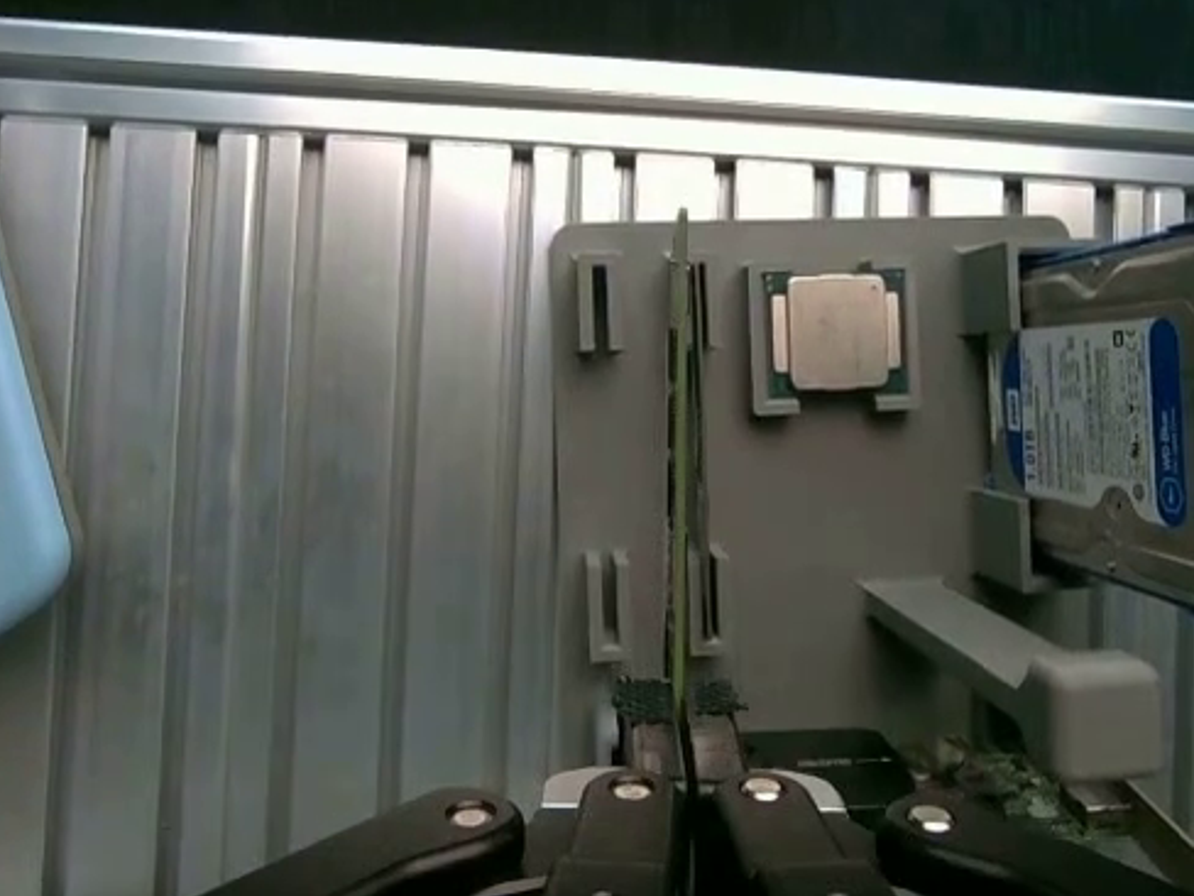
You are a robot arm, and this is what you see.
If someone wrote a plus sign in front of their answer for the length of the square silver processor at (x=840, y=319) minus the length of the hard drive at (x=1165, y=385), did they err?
yes
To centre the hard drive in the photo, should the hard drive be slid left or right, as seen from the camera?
left
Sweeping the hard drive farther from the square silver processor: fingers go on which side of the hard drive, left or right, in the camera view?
left
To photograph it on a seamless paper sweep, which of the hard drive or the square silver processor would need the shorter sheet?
the square silver processor
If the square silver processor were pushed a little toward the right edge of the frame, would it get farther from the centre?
yes
